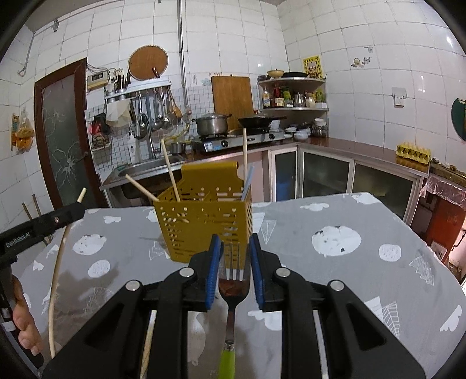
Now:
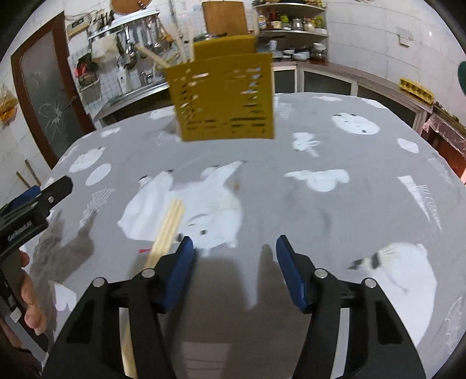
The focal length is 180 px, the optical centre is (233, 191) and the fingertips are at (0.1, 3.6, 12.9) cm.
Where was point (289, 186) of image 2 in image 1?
[249, 325]
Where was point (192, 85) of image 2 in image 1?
[177, 221]
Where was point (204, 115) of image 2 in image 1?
[187, 246]
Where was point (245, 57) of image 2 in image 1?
[221, 205]
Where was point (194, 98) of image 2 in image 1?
[179, 232]
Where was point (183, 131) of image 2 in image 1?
[171, 252]
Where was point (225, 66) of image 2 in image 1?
[203, 210]
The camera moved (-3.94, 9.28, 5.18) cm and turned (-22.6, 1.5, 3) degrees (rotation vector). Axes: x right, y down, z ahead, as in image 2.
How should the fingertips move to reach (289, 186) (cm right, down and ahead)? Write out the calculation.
In image 1: (249, 325)
Lens distortion: too large to triangulate
Estimated depth ~ 18.5 cm
Right of the camera ~ 6.0 cm
Down from the camera ~ -0.5 cm
From the fingertips = (right, down, depth) - fingertips = (6.0, -0.5, 18.5) - (0.1, 3.6, 12.9) = (5.9, -4.1, 5.6) cm
Between the fingers? no
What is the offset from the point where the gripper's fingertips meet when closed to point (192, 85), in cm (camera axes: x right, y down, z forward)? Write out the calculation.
In image 1: (177, 221)
Lens distortion: too large to triangulate
Estimated depth ~ 21.6 cm
Right of the camera ~ -5.7 cm
Down from the camera ~ -14.9 cm
From the fingertips = (right, down, depth) - fingertips = (-5.7, -14.9, 21.6) - (0.1, 3.6, 12.9) = (-5.8, -18.5, 8.7) cm
Between the fingers? no
